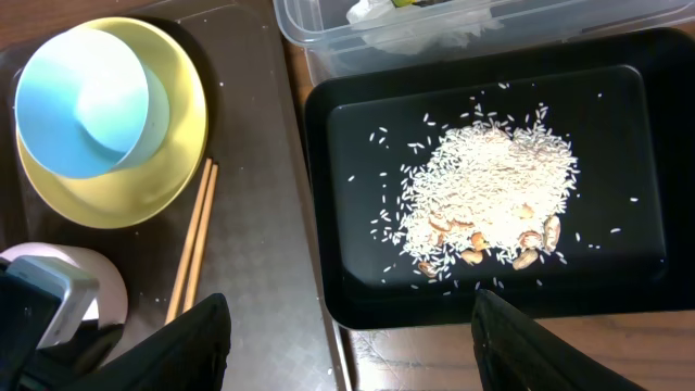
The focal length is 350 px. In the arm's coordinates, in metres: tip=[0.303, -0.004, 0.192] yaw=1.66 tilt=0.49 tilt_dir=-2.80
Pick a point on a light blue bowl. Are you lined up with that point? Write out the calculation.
Light blue bowl: at (90, 99)
Going straight down, the gripper lands at: (377, 247)
Gap right in the picture ≈ -0.266 m
Gap up in the picture ≈ 0.131 m
Picture right, in the arm's axes = (cos(yaw), sin(yaw)) = (cos(1.66), sin(1.66)) = (-0.089, 0.996)
Picture up, in the arm's axes = (-sin(yaw), cos(yaw)) = (-0.996, -0.089)
Move = gap right × picture right + gap up × picture up = -0.266 × (-0.089, 0.996) + 0.131 × (-0.996, -0.089) = (-0.107, -0.277) m
New position = tip + move = (0.303, -0.004) + (-0.107, -0.277) = (0.196, -0.281) m
Distance to move = √((-0.107)² + (-0.277)²) = 0.297 m
Lined up (within 0.02 m)? 0.297 ≥ 0.02, so no
